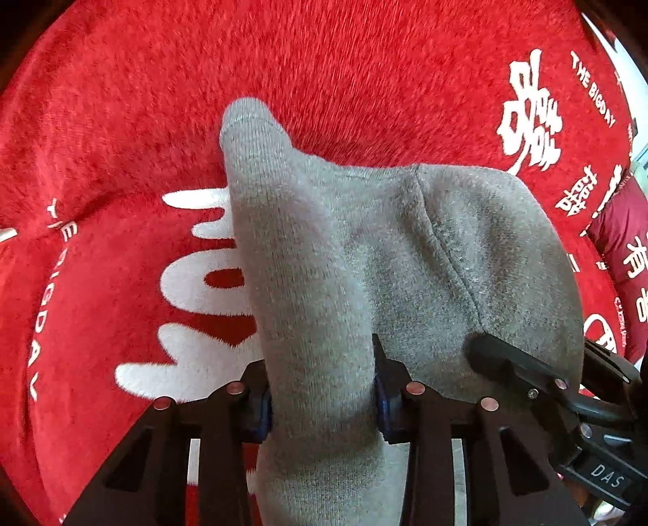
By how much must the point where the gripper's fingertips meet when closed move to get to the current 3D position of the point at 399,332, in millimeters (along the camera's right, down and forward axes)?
(41, -4, 1)

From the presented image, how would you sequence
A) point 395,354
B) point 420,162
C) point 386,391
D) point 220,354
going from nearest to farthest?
point 386,391 < point 395,354 < point 220,354 < point 420,162

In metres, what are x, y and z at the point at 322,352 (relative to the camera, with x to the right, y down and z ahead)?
(-0.001, 0.028, 0.090)

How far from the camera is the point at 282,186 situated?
11.1 cm

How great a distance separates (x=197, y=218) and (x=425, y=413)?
0.247 meters

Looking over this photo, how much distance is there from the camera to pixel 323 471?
0.073 metres

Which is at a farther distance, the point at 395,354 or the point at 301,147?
the point at 301,147

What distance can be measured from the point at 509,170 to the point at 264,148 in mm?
290

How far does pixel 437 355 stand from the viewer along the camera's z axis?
126mm

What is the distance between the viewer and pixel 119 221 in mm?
203

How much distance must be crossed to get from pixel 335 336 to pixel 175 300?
15.0 centimetres

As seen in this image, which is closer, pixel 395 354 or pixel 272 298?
pixel 272 298

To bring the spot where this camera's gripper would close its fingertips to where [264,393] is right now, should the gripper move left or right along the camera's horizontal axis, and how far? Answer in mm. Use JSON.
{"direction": "left", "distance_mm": 22}

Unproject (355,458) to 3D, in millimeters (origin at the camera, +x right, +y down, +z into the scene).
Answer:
(11, 69, 76)

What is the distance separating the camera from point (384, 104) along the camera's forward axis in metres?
0.158

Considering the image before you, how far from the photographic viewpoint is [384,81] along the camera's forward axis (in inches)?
5.68

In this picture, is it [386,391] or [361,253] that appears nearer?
[386,391]

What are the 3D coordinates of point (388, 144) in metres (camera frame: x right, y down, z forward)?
(0.054, -0.115, 0.190)

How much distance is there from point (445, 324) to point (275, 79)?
0.197m

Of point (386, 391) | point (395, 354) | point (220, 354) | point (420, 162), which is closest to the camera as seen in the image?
point (386, 391)

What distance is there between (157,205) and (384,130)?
0.784 ft

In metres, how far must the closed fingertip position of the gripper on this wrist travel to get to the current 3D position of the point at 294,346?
0.042

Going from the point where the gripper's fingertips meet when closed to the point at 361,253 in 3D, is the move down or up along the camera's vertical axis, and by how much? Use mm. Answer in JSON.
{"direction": "up", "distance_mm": 49}

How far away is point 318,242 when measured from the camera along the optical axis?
10.7 centimetres

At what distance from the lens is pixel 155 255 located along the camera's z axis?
0.637 feet

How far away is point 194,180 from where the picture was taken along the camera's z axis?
20.2 centimetres
